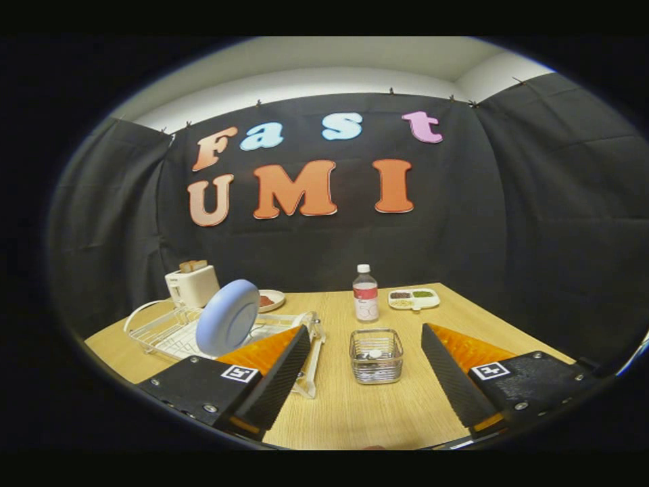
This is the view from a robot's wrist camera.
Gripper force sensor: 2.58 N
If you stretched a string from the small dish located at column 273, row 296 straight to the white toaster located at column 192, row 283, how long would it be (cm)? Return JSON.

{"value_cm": 29.7}

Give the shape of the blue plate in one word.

Round

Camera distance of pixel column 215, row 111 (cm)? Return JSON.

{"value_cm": 93.5}

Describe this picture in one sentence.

A two-jawed gripper reaches over a wooden table holding a dish rack, a toaster, a bottle, a wire basket and some dishes, with colourful letters on a black curtain behind.

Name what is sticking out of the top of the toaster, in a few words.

Slices of bread

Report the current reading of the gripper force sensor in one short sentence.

The gripper force sensor reads 2.58 N.

